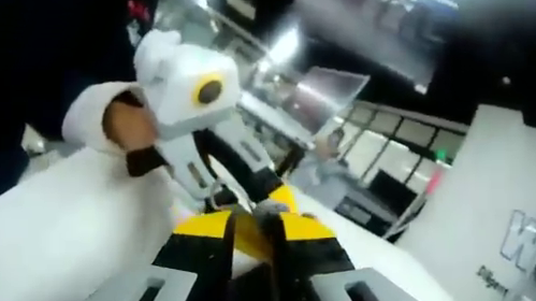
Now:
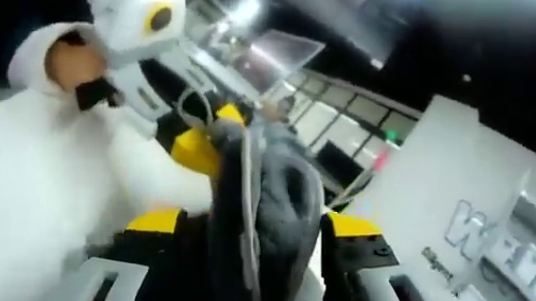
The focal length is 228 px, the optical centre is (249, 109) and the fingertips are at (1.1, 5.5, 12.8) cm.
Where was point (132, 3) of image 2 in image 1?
[180, 74]
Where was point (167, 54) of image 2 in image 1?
[221, 124]
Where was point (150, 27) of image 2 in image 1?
[201, 100]
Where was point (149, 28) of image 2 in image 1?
[200, 101]
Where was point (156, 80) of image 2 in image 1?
[210, 150]
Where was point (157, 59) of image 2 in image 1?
[211, 130]
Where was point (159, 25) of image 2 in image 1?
[209, 98]
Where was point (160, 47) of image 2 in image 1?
[214, 118]
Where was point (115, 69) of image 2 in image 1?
[166, 140]
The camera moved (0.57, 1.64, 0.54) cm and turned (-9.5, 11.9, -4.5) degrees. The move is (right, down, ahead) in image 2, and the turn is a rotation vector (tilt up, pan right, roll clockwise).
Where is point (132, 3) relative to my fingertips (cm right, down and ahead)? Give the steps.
Match in image 1: (180, 74)
Lens distortion: too large to triangulate
Estimated depth ≈ 13.5 cm
Right of the camera ≈ -8.3 cm
Down from the camera ≈ -7.5 cm
Offset = (right, down, depth) − fingertips = (-8.3, -7.5, 13.5) − (1.1, 5.5, 12.8) = (-9.4, -13.0, 0.7) cm
Between the fingers? no
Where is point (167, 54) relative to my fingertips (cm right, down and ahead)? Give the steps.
Match in image 1: (221, 124)
Lens distortion: too large to triangulate
Estimated depth ≈ 18.4 cm
Right of the camera ≈ -7.1 cm
Down from the camera ≈ -4.7 cm
Offset = (right, down, depth) − fingertips = (-7.1, -4.7, 18.4) − (1.1, 5.5, 12.8) = (-8.2, -10.2, 5.6) cm
Between the fingers? no
